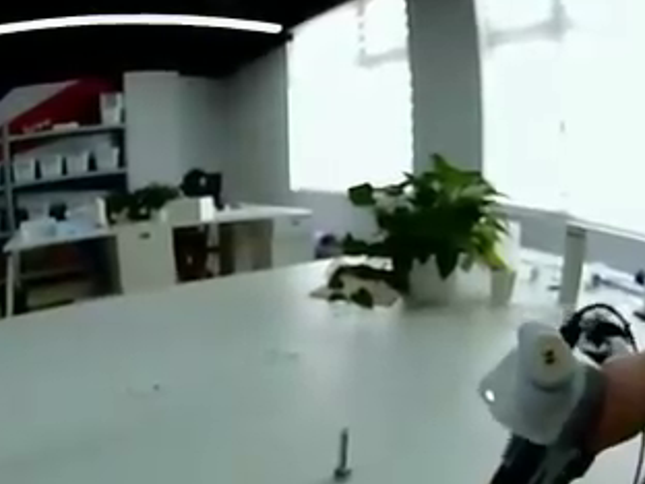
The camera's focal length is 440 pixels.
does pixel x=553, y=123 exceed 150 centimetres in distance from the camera yes
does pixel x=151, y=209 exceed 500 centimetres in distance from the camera no
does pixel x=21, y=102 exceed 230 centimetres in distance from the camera yes
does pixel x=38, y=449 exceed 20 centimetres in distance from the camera yes
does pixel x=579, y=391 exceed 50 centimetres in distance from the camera no
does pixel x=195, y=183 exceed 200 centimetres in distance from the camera yes
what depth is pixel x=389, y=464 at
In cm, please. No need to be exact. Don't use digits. forty-four centimetres
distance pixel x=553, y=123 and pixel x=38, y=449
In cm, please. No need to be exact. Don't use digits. two hundred eighty centimetres
